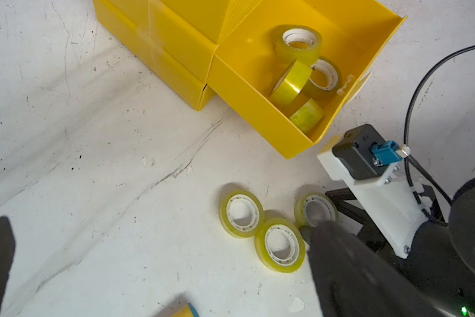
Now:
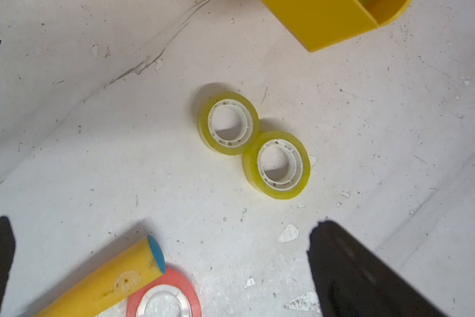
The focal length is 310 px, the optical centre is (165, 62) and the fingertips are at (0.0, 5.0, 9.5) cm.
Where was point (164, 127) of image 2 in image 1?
[195, 217]
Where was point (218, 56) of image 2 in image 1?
[230, 162]
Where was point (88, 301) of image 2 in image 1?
out of view
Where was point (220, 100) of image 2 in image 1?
[234, 195]
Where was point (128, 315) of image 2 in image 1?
out of view
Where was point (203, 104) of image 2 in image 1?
[222, 199]
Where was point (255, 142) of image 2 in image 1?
[262, 227]
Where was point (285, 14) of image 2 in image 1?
[267, 136]
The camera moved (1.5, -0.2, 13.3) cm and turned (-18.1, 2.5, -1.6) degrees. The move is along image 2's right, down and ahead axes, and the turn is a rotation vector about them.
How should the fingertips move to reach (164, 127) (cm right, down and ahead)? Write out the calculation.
In image 1: (195, 217)
Lens distortion: small, but non-square pixels can throw off triangulation
Depth by eye: about 25.6 cm
Right of the camera: about -0.1 cm
Down from the camera: about 5.0 cm
Offset = (right, down, depth) - fingertips = (-0.1, 5.0, 25.6) - (0.0, 5.0, 9.5) = (-0.1, 0.0, 16.1) cm
Between the fingers? no
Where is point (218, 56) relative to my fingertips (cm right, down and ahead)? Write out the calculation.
In image 1: (230, 162)
Lens distortion: small
With the camera's turn undone = (230, 162) rotated by (18.1, -2.5, 1.6) degrees = (212, 62)
Shift in x = 212 - 218 = -6 px, too small to triangulate
Depth by eye: about 27.2 cm
Right of the camera = (x - centre x) * depth / focal length = (218 - 165) * 27.2 / 310 = 4.7 cm
Down from the camera = (y - centre y) * depth / focal length = (56 - 62) * 27.2 / 310 = -0.5 cm
Offset = (right, down, depth) - fingertips = (4.7, -0.5, 27.2) - (0.0, 5.0, 9.5) = (4.7, -5.5, 17.7) cm
Between the fingers? no
